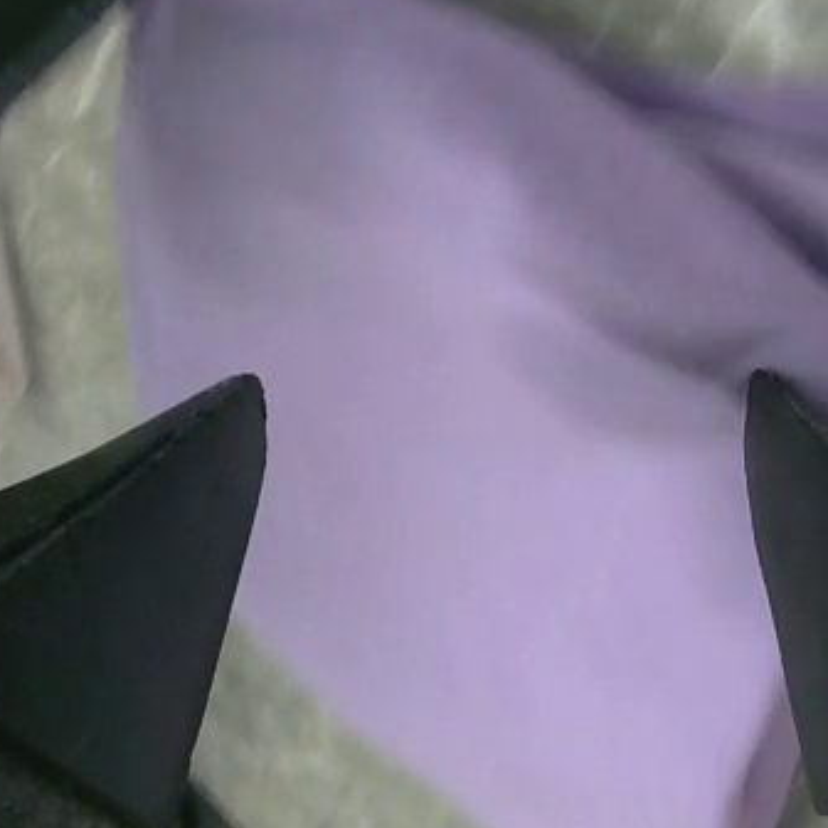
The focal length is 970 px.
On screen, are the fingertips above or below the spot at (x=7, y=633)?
above
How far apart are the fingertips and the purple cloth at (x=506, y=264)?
5.6 centimeters
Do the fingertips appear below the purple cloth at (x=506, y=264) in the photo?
yes
